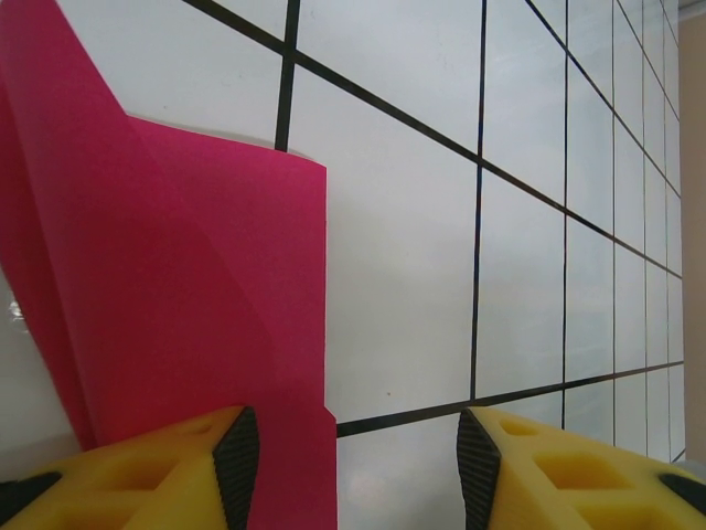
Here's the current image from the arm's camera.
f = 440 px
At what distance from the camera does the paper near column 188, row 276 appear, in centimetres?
9.0 centimetres.

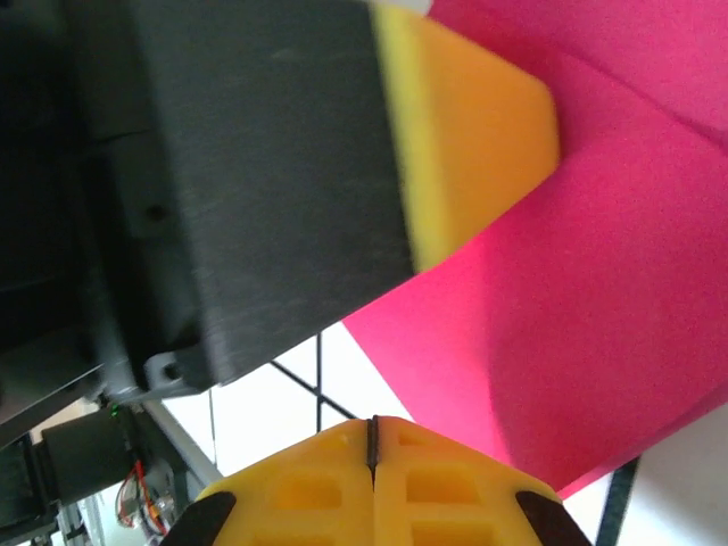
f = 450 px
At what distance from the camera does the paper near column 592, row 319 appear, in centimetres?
8.9 centimetres.

